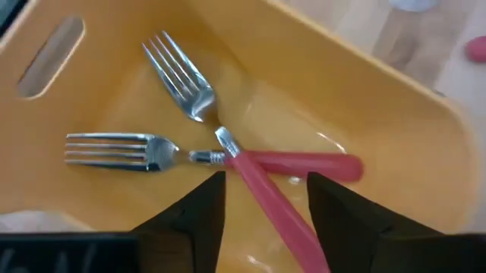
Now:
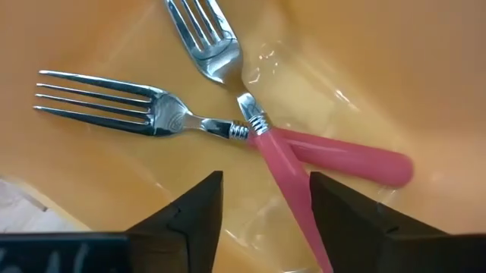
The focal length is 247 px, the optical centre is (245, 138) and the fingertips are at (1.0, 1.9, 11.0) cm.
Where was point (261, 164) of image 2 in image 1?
[240, 181]
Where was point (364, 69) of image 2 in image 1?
[307, 96]
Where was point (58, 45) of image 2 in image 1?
[78, 113]
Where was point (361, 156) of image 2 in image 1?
[318, 162]
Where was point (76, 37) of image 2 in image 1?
[90, 105]
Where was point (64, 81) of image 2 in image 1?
[84, 139]
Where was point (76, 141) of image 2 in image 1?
[93, 182]
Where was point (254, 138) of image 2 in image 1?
[229, 160]
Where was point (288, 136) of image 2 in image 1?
[256, 155]
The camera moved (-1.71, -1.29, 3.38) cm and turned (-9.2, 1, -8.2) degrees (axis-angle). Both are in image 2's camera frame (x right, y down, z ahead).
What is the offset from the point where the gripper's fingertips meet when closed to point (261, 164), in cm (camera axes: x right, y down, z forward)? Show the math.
Match in image 1: (240, 181)
Lens distortion: small
Corrected for the turn = (240, 181) rotated by (9.2, -1, 8.2) degrees = (233, 140)
Parallax in x = 233 − 261 = -28 px
Pixels from centre = 233 − 245 = -12 px
Depth = (focal length × move right − pixels from centre × move ahead) ÷ parallax = (247 × (-1.71) − (-12) × 3.38) ÷ (-28) = (-422.37 − (-40.56)) ÷ (-28) = -381.81 ÷ (-28) = 13.6 cm
Right of the camera = (x − centre x) × depth ÷ focal length = (261 − 245) × 13.6 ÷ 247 = 0.9 cm
Down from the camera = (y − centre y) × depth ÷ focal length = (164 − 138) × 13.6 ÷ 247 = 1.4 cm
From the fingertips = (right, down, depth) − fingertips = (0.9, 1.4, 13.6) − (1.0, 1.9, 11.0) = (-0.1, -0.5, 2.6) cm
Would the fingertips close on that exact spot? no
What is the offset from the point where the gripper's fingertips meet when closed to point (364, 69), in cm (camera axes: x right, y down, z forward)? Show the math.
Match in image 1: (307, 96)
Lens distortion: small
Corrected for the turn = (307, 96) rotated by (9.2, -1, 8.2) degrees = (313, 64)
Parallax in x = 313 − 364 = -51 px
Pixels from centre = 313 − 245 = 68 px
Depth = (focal length × move right − pixels from centre × move ahead) ÷ parallax = (247 × (-1.71) − 68 × 3.38) ÷ (-51) = (-422.37 − 229.84) ÷ (-51) = -652.21 ÷ (-51) = 12.8 cm
Right of the camera = (x − centre x) × depth ÷ focal length = (364 − 245) × 12.8 ÷ 247 = 6.2 cm
Down from the camera = (y − centre y) × depth ÷ focal length = (69 − 138) × 12.8 ÷ 247 = -3.6 cm
From the fingertips = (right, down, depth) − fingertips = (6.2, -3.6, 12.8) − (1.0, 1.9, 11.0) = (5.2, -5.5, 1.8) cm
Would the fingertips close on that exact spot? no
